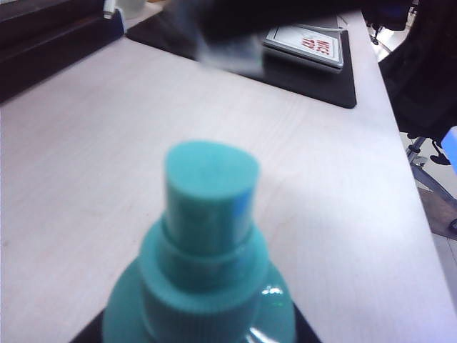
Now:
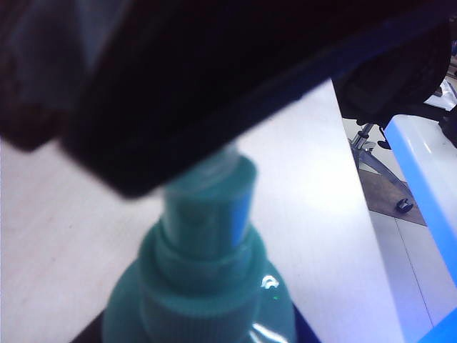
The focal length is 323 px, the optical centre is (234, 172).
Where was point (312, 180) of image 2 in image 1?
[367, 186]
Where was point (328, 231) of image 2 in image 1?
[385, 236]
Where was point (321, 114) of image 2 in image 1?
[376, 123]
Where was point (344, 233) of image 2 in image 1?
[401, 239]
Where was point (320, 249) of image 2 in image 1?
[376, 252]
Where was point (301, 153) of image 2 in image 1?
[356, 159]
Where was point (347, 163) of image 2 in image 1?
[403, 172]
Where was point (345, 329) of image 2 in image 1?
[403, 329]
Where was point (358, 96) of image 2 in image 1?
[410, 108]
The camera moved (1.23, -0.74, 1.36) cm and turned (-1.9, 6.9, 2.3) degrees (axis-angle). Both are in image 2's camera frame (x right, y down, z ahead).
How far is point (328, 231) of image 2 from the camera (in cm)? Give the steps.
Same point in image 1: (385, 236)
Lens distortion: small
Corrected for the turn = (385, 236) rotated by (1.9, -6.9, -2.3) degrees = (341, 217)
Shift in y = 217 − 231 = -14 px
Pixels from centre = 217 − 172 = 45 px
Depth = (focal length × move down − pixels from centre × move ahead) / shift = (323 × (-0.74) − 45 × 1.36) / (-14) = (-239.02 − 61.2) / (-14) = -300.22 / (-14) = 21.4 cm
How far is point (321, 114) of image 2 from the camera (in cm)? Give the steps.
Same point in image 1: (376, 123)
Lens distortion: small
Corrected for the turn = (376, 123) rotated by (1.9, -6.9, -2.3) degrees = (330, 110)
Shift in x = 330 − 321 = 9 px, too small to triangulate
Estimated depth ≈ 33.0 cm
